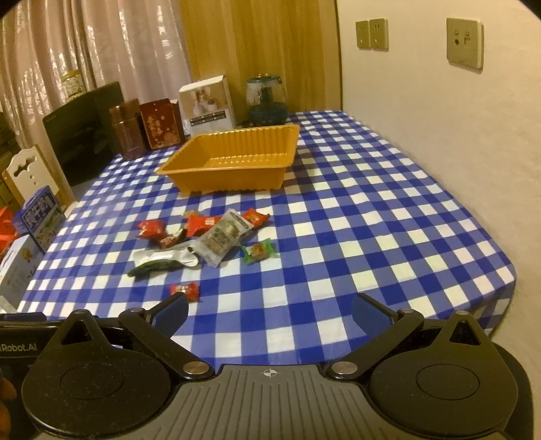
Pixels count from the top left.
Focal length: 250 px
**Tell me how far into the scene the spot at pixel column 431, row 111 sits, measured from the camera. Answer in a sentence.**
I'd estimate 38.9 cm.

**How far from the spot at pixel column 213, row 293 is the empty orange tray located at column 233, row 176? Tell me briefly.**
Just about 23.2 cm.

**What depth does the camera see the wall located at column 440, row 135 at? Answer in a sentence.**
I'd say 39.1 cm.

